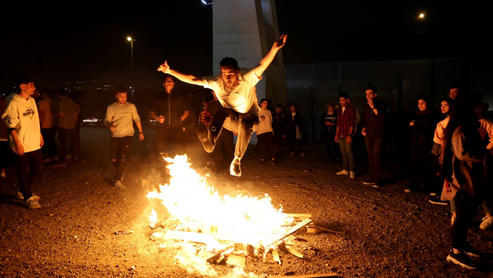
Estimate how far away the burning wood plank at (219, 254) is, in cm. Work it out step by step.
Edges: (209, 262), (233, 247)
Actual span ≈ 33.9 cm
Span in the image = √((233 - 209)² + (262 - 247)²) = 28 px
Focal length ≈ 330 px
Distance = focal length · actual span / span in the image = 330 · 33.9 / 28 = 399.5 cm
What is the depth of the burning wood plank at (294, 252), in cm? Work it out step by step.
Edges: (285, 247), (303, 257)
Actual span ≈ 26.2 cm
Span in the image = √((303 - 285)² + (257 - 247)²) = 21 px
Distance = focal length · actual span / span in the image = 330 · 26.2 / 21 = 411.7 cm
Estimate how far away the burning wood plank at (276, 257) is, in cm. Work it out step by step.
Edges: (275, 249), (279, 264)
Actual span ≈ 18.9 cm
Span in the image = √((279 - 275)² + (264 - 249)²) = 16 px
Distance = focal length · actual span / span in the image = 330 · 18.9 / 16 = 389.8 cm
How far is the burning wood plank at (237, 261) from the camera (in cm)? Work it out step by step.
Edges: (227, 258), (245, 262)
Actual span ≈ 23.2 cm
Span in the image = √((245 - 227)² + (262 - 258)²) = 18 px
Distance = focal length · actual span / span in the image = 330 · 23.2 / 18 = 425.3 cm
